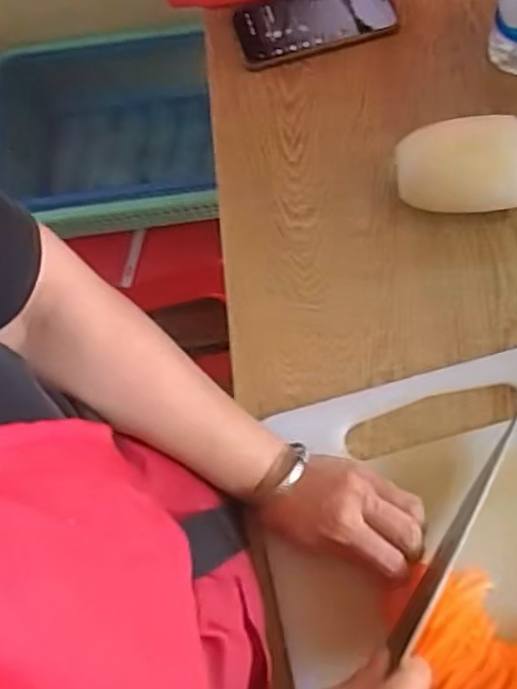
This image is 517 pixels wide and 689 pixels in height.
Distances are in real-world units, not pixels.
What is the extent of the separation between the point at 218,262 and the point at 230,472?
55.8 cm

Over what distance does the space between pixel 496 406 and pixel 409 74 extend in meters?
0.345

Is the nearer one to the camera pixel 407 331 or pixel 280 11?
pixel 407 331

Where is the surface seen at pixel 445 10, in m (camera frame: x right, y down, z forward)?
(0.194, -0.343, 0.600)

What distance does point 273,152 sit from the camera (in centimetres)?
59.1

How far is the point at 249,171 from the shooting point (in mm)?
586

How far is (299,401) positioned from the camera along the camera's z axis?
0.510m

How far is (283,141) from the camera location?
1.944 ft

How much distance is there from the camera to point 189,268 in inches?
37.03

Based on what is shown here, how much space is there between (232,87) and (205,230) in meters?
0.310

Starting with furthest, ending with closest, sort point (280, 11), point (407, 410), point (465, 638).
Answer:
point (280, 11), point (407, 410), point (465, 638)

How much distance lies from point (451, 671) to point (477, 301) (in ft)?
0.914

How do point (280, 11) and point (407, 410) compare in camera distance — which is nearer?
point (407, 410)

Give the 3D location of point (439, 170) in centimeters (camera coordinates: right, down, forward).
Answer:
(15.3, -14.6, 49.5)

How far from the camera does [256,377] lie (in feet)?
1.715

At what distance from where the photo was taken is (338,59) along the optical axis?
61.9 cm

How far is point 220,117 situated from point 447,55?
0.238 meters

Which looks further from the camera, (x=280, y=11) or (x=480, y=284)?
(x=280, y=11)

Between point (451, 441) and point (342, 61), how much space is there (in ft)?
1.312

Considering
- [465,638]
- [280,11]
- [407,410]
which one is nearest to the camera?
[465,638]

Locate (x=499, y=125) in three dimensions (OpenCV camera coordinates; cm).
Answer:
(19.8, -17.9, 47.6)

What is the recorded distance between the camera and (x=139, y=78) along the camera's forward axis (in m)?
0.968

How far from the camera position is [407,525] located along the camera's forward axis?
401 mm
